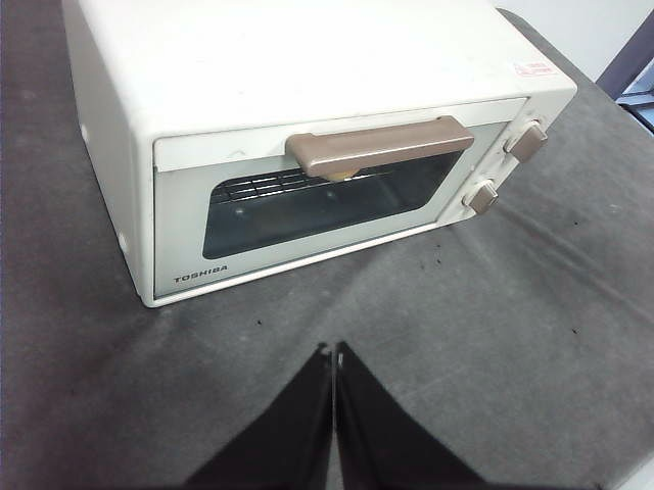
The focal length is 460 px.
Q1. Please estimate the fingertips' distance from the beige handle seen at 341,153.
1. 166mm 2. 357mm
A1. 1

